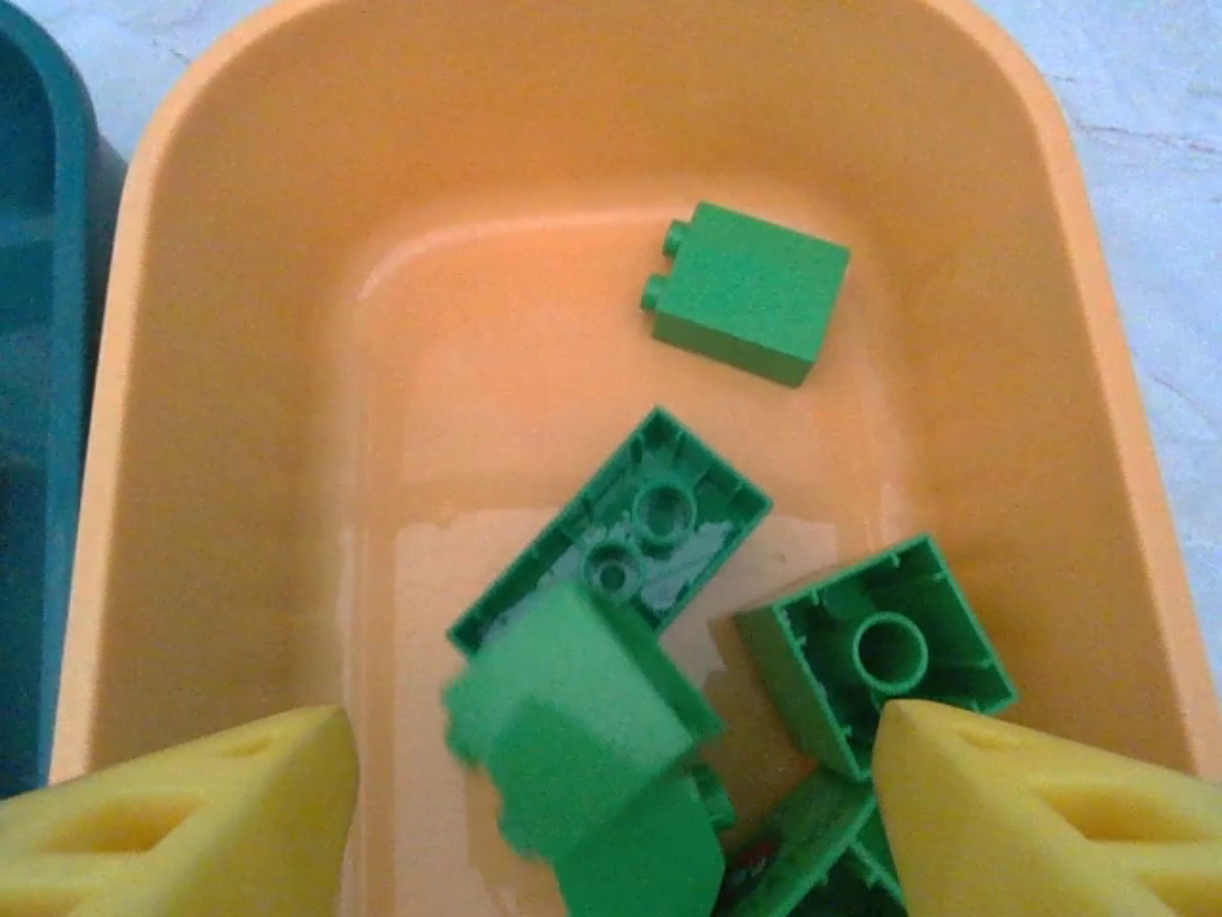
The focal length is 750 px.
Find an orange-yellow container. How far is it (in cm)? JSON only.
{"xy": [231, 383], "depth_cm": 14.9}
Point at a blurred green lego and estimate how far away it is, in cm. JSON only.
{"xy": [575, 734], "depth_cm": 12.4}
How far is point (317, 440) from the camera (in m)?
0.178
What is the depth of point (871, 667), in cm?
14.0
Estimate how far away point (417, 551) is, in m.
0.180
